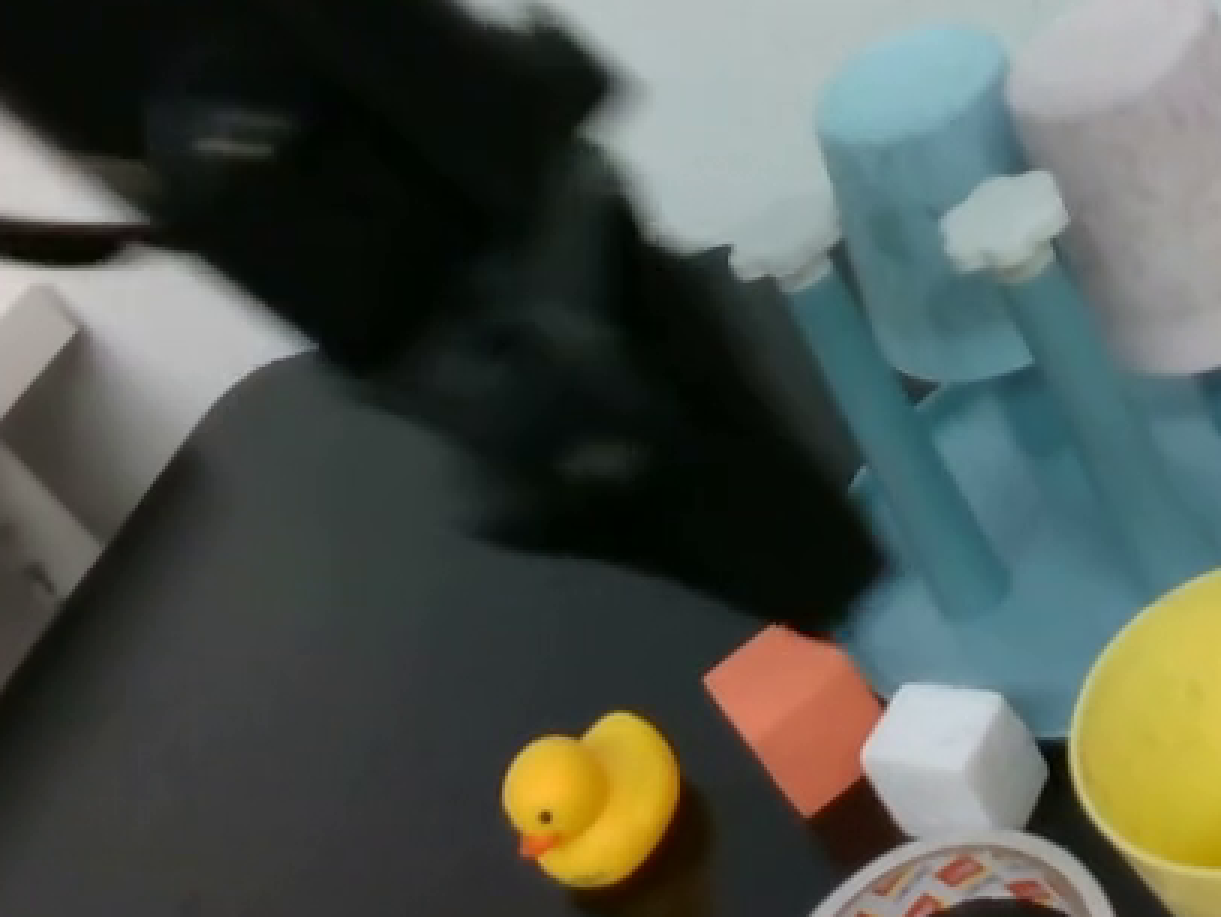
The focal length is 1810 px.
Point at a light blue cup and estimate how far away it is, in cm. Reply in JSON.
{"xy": [927, 184], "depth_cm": 43.3}
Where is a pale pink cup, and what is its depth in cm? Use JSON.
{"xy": [1174, 184], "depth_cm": 41.8}
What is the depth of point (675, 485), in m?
0.264
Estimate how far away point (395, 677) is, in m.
0.586
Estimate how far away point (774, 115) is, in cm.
68.3
